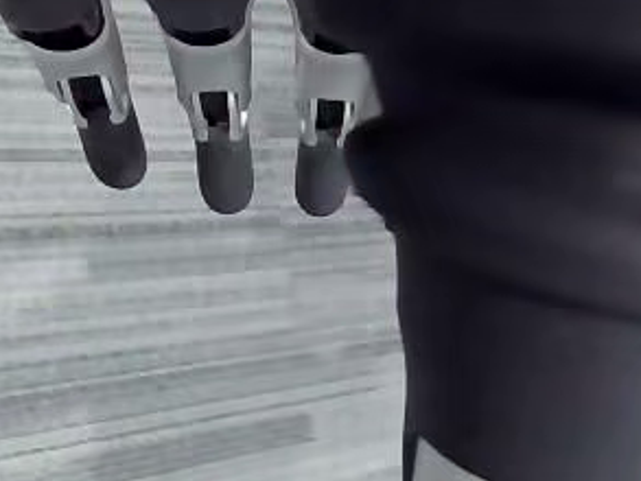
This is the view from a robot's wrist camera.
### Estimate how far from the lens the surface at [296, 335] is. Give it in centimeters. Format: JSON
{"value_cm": 63.4}

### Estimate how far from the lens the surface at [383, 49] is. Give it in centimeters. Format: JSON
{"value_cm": 5.7}

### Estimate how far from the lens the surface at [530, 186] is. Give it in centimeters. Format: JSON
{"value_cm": 5.1}

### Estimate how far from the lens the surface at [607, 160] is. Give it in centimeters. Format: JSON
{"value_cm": 4.9}

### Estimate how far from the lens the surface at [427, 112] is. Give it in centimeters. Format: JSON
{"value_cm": 5.5}

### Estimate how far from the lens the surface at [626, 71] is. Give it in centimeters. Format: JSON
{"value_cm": 4.6}

